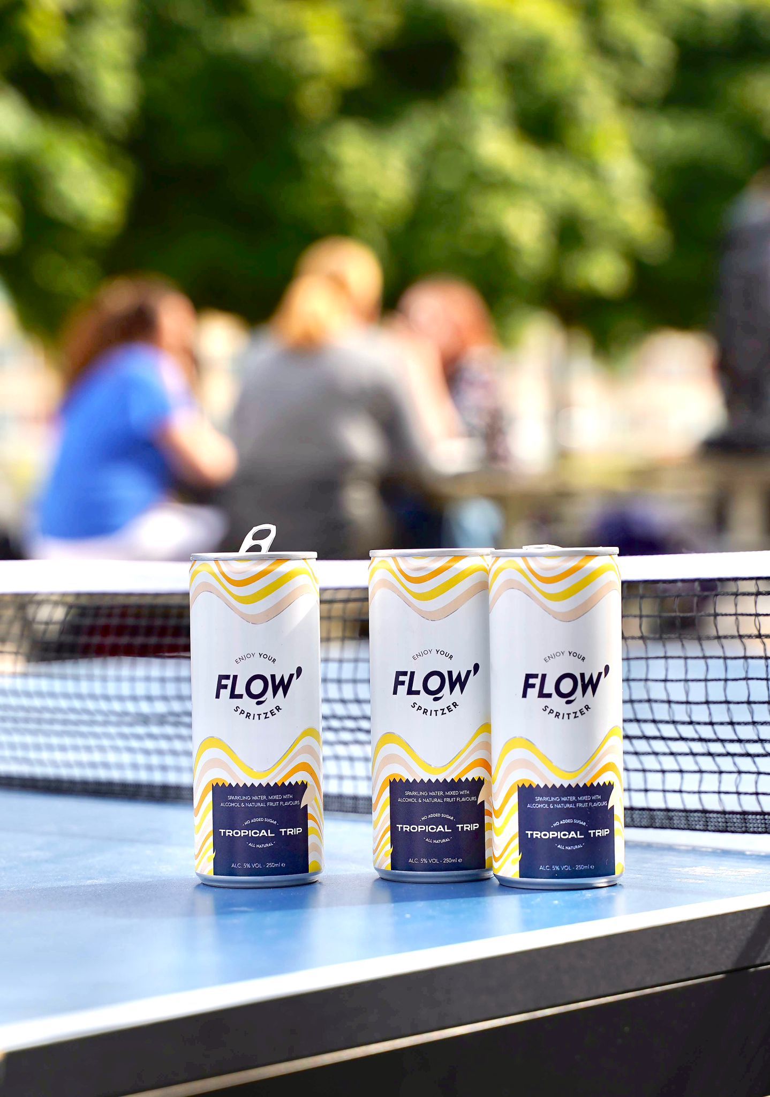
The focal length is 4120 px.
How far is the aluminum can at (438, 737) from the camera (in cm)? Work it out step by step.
Edge pixels: (427, 550), (431, 882)
Actual size: about 13.3 cm
Size in pixels = sqrt((431 - 427)^2 + (882 - 550)^2) = 332 px
Distance = focal length * actual size / size in pixels = 4120 * 13.3 / 332 = 165.0 cm
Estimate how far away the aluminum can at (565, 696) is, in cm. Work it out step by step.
Edge pixels: (554, 549), (558, 888)
Actual size: about 13.4 cm
Size in pixels = sqrt((558 - 554)^2 + (888 - 549)^2) = 339 px
Distance = focal length * actual size / size in pixels = 4120 * 13.4 / 339 = 162.9 cm
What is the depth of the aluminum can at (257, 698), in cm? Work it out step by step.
Edge pixels: (253, 553), (260, 887)
Actual size: about 13.4 cm
Size in pixels = sqrt((260 - 253)^2 + (887 - 553)^2) = 334 px
Distance = focal length * actual size / size in pixels = 4120 * 13.4 / 334 = 165.3 cm
